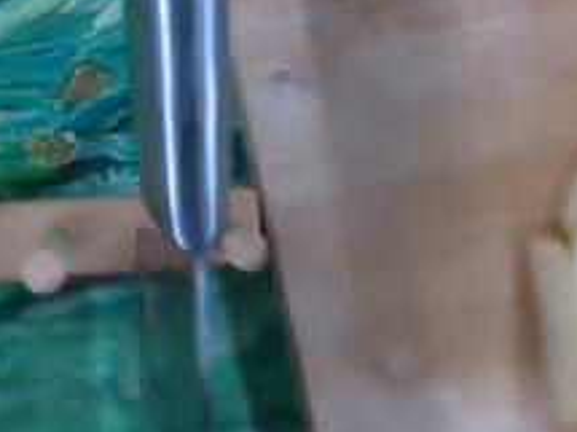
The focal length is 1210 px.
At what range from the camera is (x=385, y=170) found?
341mm

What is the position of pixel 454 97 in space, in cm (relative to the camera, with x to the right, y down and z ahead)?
(4.7, -3.3, 34.2)

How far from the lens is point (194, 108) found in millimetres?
257

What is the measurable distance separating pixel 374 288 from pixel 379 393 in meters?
0.030

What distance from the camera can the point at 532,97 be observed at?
34.5cm

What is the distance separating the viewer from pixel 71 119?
34.1 cm

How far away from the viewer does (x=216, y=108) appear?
0.259 meters

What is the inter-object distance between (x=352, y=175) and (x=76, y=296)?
8.7cm

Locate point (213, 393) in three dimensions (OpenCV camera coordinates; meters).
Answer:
(-0.022, 0.052, 0.355)

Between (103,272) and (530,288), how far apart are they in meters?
0.121

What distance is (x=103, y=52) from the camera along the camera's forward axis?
0.341 meters

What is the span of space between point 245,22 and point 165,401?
111 mm

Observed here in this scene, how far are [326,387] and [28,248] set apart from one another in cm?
9.2

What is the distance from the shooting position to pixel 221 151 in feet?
0.857

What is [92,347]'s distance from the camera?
1.145 feet

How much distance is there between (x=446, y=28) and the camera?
340mm

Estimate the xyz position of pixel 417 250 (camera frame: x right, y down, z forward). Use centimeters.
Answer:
(3.6, 1.0, 34.5)

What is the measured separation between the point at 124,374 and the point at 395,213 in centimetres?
9.1
